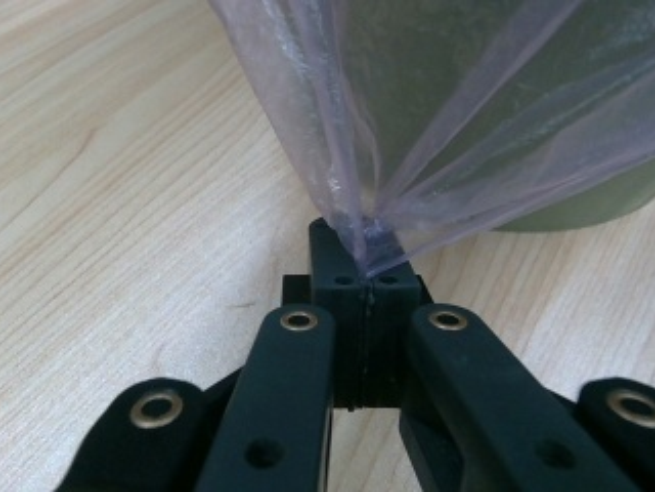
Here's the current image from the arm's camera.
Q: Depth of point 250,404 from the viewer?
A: It's roughly 57 millimeters from the lens.
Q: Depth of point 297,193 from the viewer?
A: It's roughly 161 millimeters from the lens.
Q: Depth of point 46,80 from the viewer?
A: It's roughly 201 millimeters from the lens.
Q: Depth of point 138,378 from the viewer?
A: It's roughly 125 millimeters from the lens.
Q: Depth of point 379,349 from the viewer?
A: It's roughly 86 millimeters from the lens.
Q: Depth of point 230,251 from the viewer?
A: It's roughly 148 millimeters from the lens.
